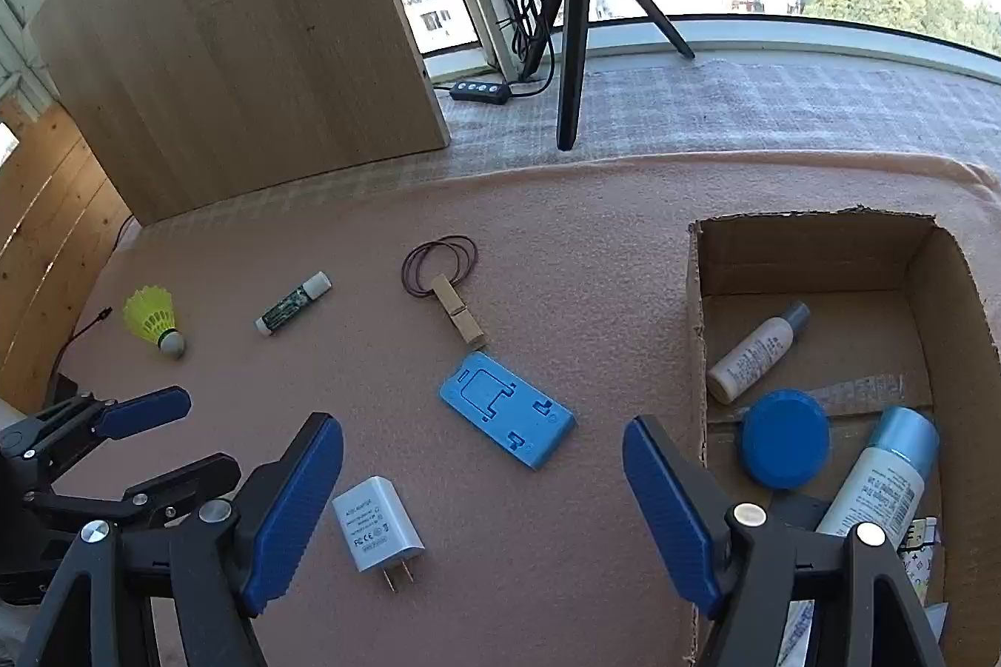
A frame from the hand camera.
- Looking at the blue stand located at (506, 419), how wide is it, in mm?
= 37
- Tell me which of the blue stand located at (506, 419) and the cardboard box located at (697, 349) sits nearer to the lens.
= cardboard box
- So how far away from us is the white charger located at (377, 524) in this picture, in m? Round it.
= 0.22
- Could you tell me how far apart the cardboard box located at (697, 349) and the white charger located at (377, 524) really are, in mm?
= 180
